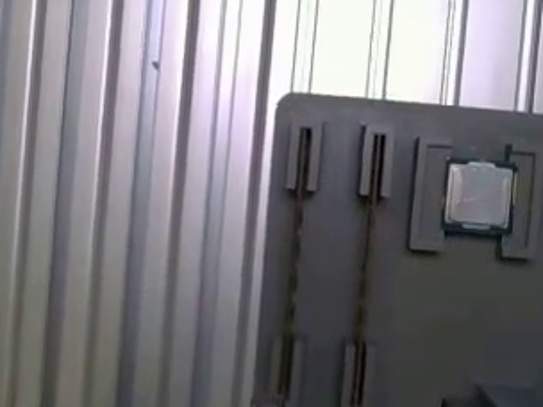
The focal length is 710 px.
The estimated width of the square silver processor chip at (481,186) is 3.3 cm.
